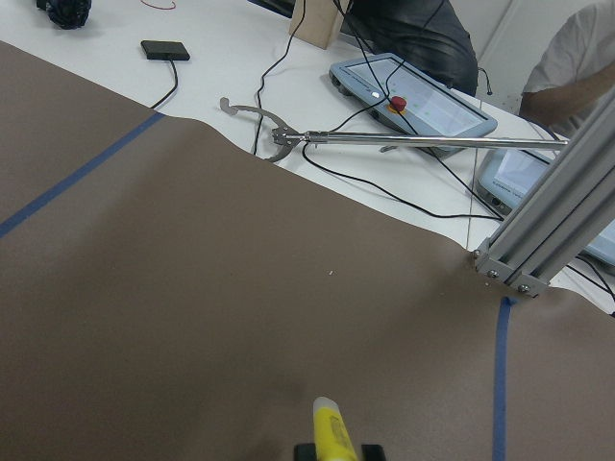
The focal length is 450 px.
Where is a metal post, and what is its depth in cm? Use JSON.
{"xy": [548, 216], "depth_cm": 38.3}
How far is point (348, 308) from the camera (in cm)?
37.1
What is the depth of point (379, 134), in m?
0.716
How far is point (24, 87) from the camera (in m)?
0.451
